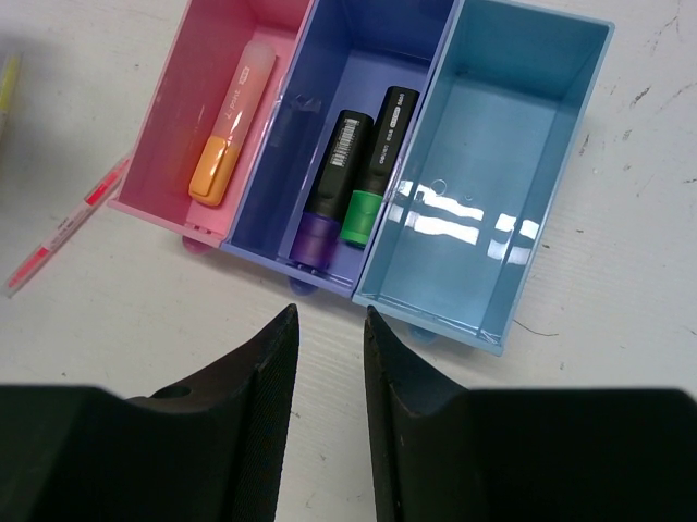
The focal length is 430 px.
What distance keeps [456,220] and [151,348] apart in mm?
231

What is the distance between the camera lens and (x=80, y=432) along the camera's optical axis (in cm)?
3.3

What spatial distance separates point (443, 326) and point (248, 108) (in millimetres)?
201

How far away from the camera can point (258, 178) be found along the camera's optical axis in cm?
23.2

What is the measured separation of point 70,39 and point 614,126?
1.344 feet

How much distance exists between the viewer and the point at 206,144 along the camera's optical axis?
289mm

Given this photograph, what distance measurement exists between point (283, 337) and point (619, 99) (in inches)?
10.59

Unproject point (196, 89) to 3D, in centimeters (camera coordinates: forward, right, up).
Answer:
(27.0, -9.7, 11.4)

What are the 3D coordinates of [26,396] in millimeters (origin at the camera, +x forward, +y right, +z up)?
(33, -26, -10)

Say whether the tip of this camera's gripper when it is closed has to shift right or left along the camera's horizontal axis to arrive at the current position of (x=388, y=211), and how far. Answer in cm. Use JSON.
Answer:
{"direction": "right", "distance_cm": 2.6}

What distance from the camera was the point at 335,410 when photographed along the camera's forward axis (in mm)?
278

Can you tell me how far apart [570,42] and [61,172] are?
0.361 meters

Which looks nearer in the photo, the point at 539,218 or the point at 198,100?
the point at 539,218

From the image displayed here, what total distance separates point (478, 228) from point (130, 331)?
25.5cm

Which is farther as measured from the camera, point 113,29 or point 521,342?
point 113,29

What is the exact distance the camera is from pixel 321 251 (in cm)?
27.3

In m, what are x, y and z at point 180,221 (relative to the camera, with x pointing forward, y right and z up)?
(0.297, -0.118, 0.032)

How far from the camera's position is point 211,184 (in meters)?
0.287

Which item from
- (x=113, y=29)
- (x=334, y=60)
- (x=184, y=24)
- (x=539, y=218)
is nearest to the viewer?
(x=539, y=218)

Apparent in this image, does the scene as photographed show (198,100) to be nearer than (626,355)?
No

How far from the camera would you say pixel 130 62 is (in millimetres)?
329

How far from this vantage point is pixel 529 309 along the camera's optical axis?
0.262 m

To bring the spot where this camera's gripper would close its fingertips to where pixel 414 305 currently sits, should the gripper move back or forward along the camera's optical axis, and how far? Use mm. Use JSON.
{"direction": "forward", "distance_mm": 122}

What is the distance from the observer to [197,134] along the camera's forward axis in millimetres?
286

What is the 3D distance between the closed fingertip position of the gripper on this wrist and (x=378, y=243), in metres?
0.072

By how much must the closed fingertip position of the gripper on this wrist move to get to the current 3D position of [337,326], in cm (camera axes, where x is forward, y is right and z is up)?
(13.3, -0.1, -2.3)

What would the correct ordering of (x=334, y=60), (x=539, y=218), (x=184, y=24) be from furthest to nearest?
(x=334, y=60)
(x=184, y=24)
(x=539, y=218)
